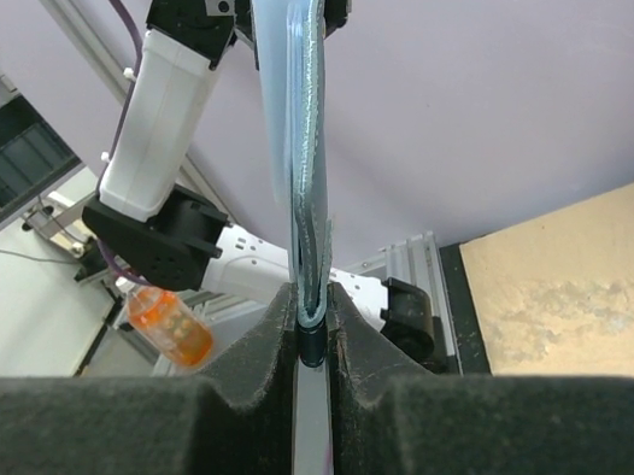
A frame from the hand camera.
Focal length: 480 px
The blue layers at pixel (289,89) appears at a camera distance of 0.128 meters.
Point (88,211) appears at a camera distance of 0.430 meters.
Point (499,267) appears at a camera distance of 0.694 meters.
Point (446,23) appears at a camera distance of 0.614 meters.
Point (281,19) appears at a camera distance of 0.133 meters.
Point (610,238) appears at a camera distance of 0.629 meters.
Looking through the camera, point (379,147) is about 0.734 meters away.
